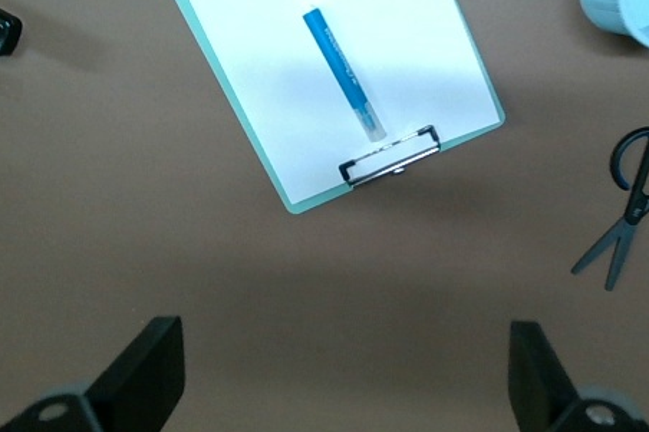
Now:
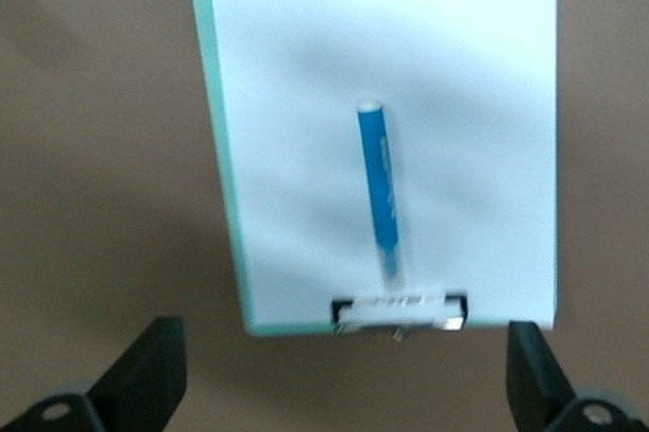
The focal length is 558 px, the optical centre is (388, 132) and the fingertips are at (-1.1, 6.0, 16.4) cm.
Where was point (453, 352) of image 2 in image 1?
[442, 175]
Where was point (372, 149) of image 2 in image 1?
[322, 39]
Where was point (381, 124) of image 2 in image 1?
[321, 19]
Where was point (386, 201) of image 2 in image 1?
[346, 72]
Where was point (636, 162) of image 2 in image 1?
out of view
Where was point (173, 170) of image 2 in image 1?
[196, 108]
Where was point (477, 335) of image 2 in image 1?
[454, 154]
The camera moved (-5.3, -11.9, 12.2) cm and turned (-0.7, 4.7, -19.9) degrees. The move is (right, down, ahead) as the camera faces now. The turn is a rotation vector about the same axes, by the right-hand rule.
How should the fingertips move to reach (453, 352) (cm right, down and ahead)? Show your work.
In image 1: (442, 175)
Lens distortion: small
Corrected for the turn = (442, 175) rotated by (0.7, -4.7, 19.9) degrees = (380, 176)
Parallax in y = 176 - 352 = -176 px
Pixels from centre = 176 - 132 = 44 px
Depth = (focal length * move down - pixels from centre * move ahead) / parallax = (558 * (-11.9) - 44 * 12.2) / (-176) = (-6640.2 - 536.8) / (-176) = -7177 / (-176) = 40.8 cm
Right of the camera = (x - centre x) * depth / focal length = (453 - 388) * 40.8 / 558 = 4.8 cm
Down from the camera = (y - centre y) * depth / focal length = (352 - 132) * 40.8 / 558 = 16.1 cm
Offset = (right, down, depth) - fingertips = (4.8, 16.1, 40.8) - (-1.1, 6.0, 16.4) = (5.9, 10.1, 24.4) cm
Is that point where the fingertips would close? no
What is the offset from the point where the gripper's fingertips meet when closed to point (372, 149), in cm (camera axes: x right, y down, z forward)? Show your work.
In image 1: (322, 39)
Lens distortion: small
Corrected for the turn = (322, 39) rotated by (0.7, -4.7, 19.9) degrees = (313, 6)
Parallax in y = 6 - 149 = -143 px
Pixels from centre = 6 - 132 = -126 px
Depth = (focal length * move down - pixels from centre * move ahead) / parallax = (558 * (-11.9) - (-126) * 12.2) / (-143) = (-6640.2 - (-1537.2)) / (-143) = -5103 / (-143) = 35.7 cm
Right of the camera = (x - centre x) * depth / focal length = (372 - 388) * 35.7 / 558 = -1.0 cm
Down from the camera = (y - centre y) * depth / focal length = (149 - 132) * 35.7 / 558 = 1.1 cm
Offset = (right, down, depth) - fingertips = (-1.0, 1.1, 35.7) - (-1.1, 6.0, 16.4) = (0.1, -4.9, 19.3) cm
Is that point where the fingertips would close? no
